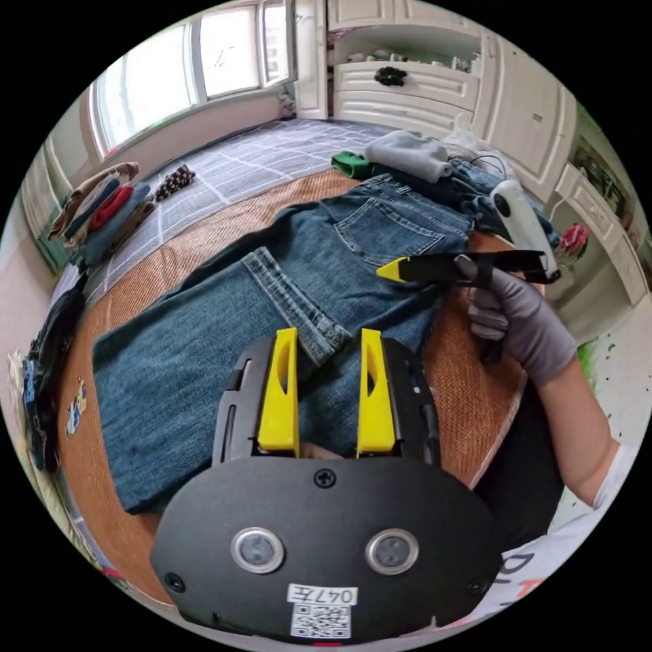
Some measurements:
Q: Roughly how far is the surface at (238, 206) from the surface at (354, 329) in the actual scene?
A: Approximately 537 mm
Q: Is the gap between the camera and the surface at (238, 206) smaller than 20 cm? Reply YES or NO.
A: NO
